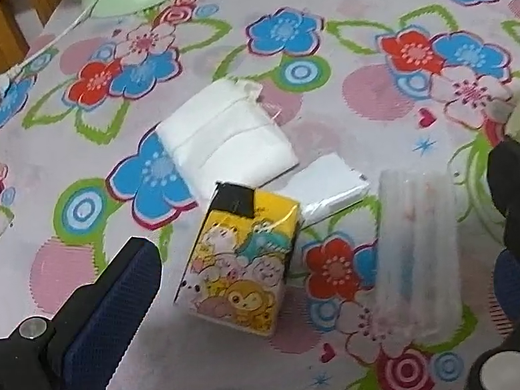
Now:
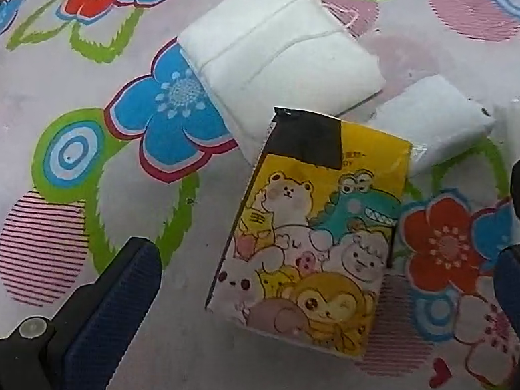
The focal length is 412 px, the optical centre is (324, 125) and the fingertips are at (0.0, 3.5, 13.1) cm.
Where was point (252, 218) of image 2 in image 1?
[201, 248]
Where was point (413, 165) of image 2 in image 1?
[308, 217]
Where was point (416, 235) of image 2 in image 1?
[314, 262]
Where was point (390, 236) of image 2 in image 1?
[284, 259]
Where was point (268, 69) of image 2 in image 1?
[216, 153]
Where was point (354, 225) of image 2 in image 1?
[260, 252]
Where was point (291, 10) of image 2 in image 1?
[233, 109]
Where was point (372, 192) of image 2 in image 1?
[272, 233]
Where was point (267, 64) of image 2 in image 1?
[215, 150]
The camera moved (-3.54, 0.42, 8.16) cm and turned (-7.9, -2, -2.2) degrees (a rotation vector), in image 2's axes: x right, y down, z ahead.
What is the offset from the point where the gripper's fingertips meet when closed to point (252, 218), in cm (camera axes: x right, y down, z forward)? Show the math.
Match in image 1: (201, 248)
Lens distortion: too large to triangulate
Depth by eye ≈ 12.3 cm
Right of the camera = (x − centre x) × depth ÷ focal length = (252 − 324) × 12.3 ÷ 412 = -2.1 cm
Down from the camera = (y − centre y) × depth ÷ focal length = (218 − 125) × 12.3 ÷ 412 = 2.8 cm
Offset = (right, down, depth) − fingertips = (-2.1, 2.8, 12.3) − (0.0, 3.5, 13.1) = (-2.1, -0.7, -0.8) cm
Is that point where the fingertips would close? maybe
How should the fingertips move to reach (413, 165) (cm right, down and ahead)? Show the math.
Match in image 1: (308, 217)
Lens distortion: small
Corrected for the turn = (308, 217) rotated by (7.9, 2, 2.2) degrees = (320, 158)
Disparity in x = 320 − 413 = -93 px
Pixels from centre = 320 − 324 = -4 px
Depth = (focal length × move right − pixels from centre × move ahead) ÷ disparity = (412 × (-3.54) − (-4) × 8.16) ÷ (-93) = (-1458.48 − (-32.64)) ÷ (-93) = -1425.84 ÷ (-93) = 15.3 cm
Right of the camera = (x − centre x) × depth ÷ focal length = (413 − 324) × 15.3 ÷ 412 = 3.3 cm
Down from the camera = (y − centre y) × depth ÷ focal length = (165 − 125) × 15.3 ÷ 412 = 1.5 cm
Offset = (right, down, depth) − fingertips = (3.3, 1.5, 15.3) − (0.0, 3.5, 13.1) = (3.3, -2.0, 2.2) cm
Is that point where the fingertips would close? no
